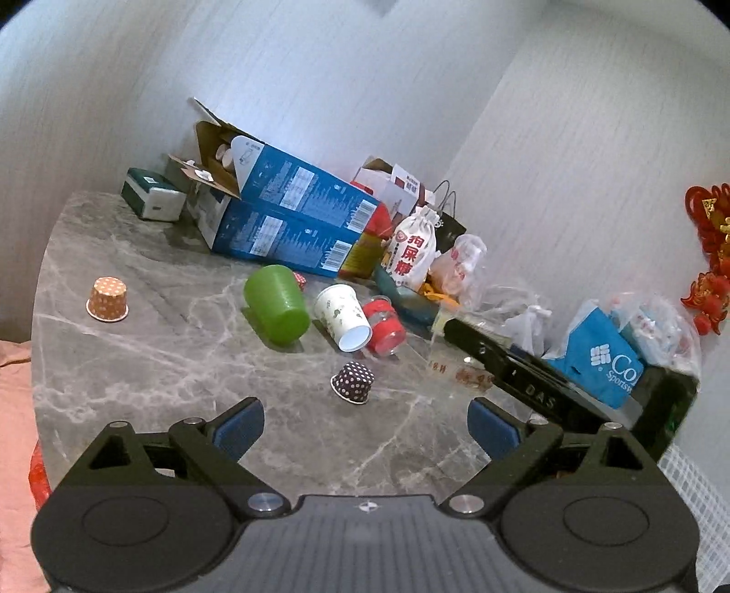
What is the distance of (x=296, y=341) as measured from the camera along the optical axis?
436mm

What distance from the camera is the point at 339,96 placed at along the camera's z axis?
74.8 centimetres

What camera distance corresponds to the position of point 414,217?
0.739m

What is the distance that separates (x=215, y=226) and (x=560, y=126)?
1.161 meters

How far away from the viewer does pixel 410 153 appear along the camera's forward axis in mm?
1041

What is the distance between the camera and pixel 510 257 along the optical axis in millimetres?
1053

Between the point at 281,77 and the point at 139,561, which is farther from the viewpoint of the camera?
the point at 281,77

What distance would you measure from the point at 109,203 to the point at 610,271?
4.233ft

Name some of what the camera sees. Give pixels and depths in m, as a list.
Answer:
- red cup (386, 326): 0.512 m
- marble table (137, 365): 0.249 m
- dotted dark cupcake liner (354, 382): 0.376 m
- white patterned paper cup (345, 317): 0.464 m
- green cup (276, 304): 0.388 m

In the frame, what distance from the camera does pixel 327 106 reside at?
2.462 feet

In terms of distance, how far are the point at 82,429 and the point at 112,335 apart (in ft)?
0.384

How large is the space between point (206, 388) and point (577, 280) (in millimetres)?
1042

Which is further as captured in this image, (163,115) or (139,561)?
(163,115)

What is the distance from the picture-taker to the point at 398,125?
0.931 metres

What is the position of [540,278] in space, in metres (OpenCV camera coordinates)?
(0.568, -0.140, 0.989)

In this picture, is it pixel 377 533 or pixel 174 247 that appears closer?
pixel 377 533

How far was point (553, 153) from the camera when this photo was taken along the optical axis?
3.084 ft

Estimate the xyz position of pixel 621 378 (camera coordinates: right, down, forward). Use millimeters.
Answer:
(559, 121, 576)
